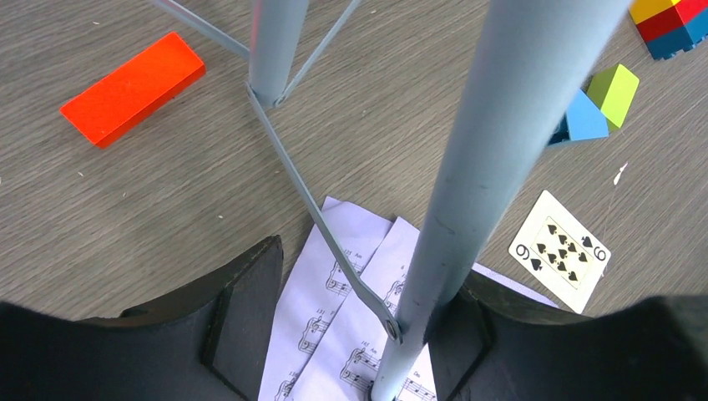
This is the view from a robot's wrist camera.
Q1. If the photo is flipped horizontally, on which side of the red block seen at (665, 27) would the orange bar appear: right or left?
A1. Right

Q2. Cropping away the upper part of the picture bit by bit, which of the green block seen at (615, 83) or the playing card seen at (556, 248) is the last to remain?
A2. The playing card

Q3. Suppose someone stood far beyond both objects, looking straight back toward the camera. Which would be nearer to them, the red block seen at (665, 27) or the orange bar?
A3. The red block

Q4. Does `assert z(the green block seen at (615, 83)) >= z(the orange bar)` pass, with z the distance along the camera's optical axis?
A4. Yes

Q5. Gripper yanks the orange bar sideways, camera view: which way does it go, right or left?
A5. Right

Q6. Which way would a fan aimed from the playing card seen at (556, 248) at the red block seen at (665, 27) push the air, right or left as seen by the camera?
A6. Right

